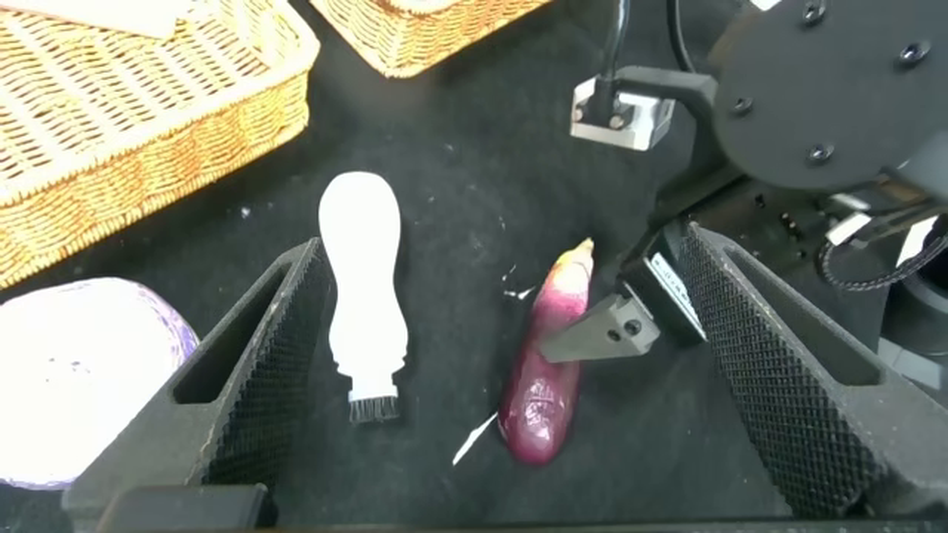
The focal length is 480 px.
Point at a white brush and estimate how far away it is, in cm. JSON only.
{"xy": [360, 219], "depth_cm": 29.1}
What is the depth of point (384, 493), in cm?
25.2
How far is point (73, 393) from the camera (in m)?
0.14
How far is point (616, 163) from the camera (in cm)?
42.1
